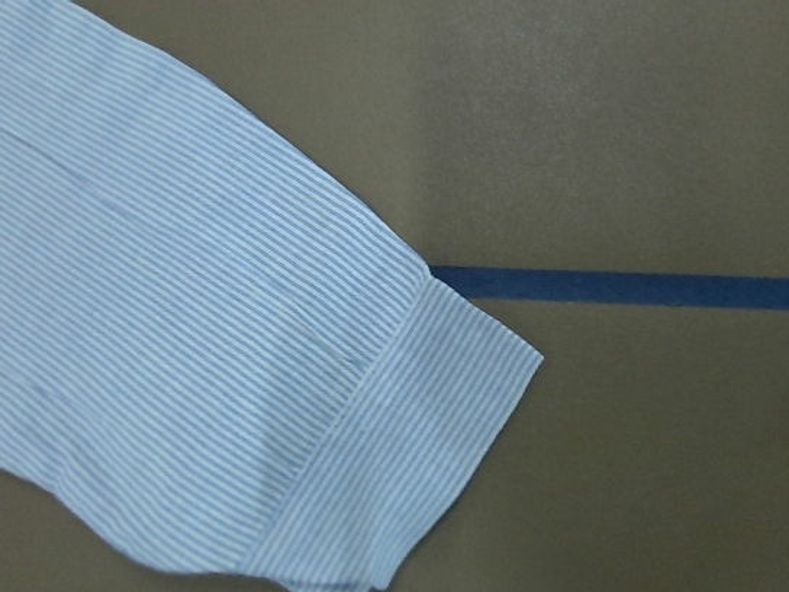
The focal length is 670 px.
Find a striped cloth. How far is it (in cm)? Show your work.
Pixel: (247, 385)
Opposite edges: (55, 494), (297, 151)
Size in the image = √((297 − 55)² + (494 − 151)²) = 420 px
True size ≈ 13.3 cm
Distance = focal length × true size ÷ size in the image = 670 × 13.3 ÷ 420 = 21.2 cm
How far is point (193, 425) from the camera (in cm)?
20.7
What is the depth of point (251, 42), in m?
0.23
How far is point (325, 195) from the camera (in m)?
0.22
